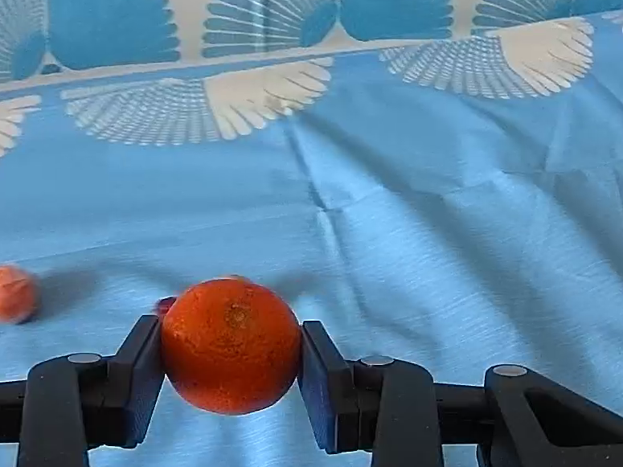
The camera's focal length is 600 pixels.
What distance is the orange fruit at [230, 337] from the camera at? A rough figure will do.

5 in.

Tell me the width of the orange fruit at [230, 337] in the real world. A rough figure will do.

1 in.

